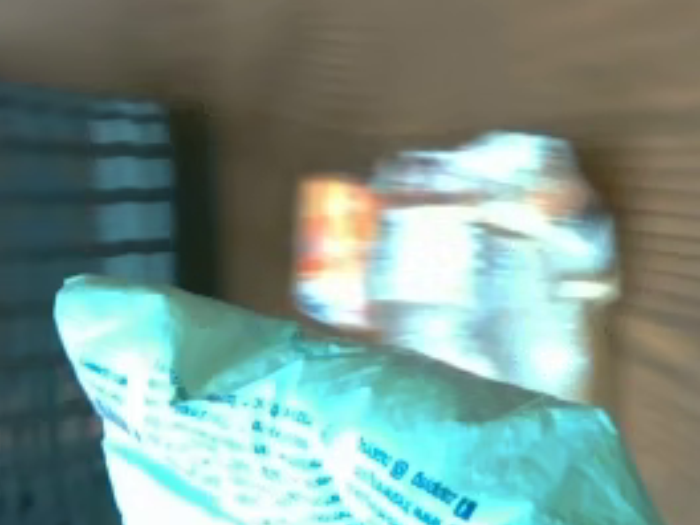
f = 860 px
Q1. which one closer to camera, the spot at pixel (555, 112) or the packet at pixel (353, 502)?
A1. the packet at pixel (353, 502)

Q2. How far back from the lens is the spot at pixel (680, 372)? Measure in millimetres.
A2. ~283 mm

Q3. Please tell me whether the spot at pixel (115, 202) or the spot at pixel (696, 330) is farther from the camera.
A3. the spot at pixel (115, 202)

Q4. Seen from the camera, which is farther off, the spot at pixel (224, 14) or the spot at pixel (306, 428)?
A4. the spot at pixel (224, 14)

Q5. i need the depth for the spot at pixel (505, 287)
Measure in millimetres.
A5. ~328 mm

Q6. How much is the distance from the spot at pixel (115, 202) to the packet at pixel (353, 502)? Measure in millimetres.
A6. ~565 mm

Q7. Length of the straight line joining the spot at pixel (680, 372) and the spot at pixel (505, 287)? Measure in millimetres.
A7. ~76 mm

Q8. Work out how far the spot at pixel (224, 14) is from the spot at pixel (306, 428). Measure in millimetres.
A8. ~612 mm

